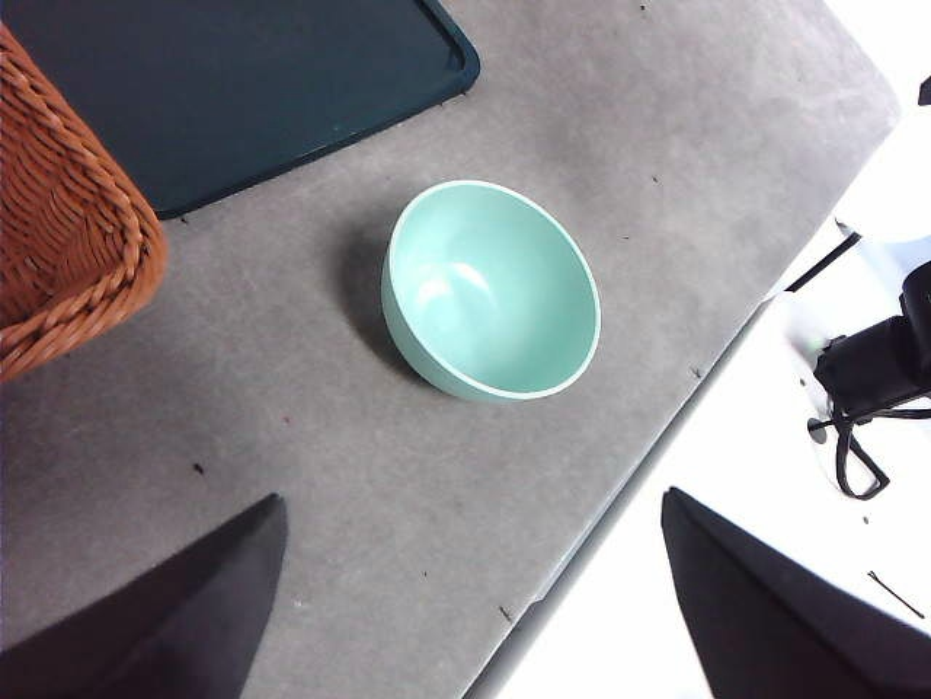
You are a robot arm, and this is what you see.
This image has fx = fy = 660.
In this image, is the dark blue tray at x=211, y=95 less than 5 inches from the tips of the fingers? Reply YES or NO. NO.
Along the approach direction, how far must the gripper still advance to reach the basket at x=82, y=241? Roughly 5.9 inches.
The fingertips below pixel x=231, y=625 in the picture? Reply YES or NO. NO.
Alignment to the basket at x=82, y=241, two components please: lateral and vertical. Left: 6.0 inches / up: 0.8 inches.
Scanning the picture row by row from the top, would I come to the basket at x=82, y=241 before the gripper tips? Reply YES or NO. YES.
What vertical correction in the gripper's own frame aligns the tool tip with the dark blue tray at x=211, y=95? Up: 2.9 inches.
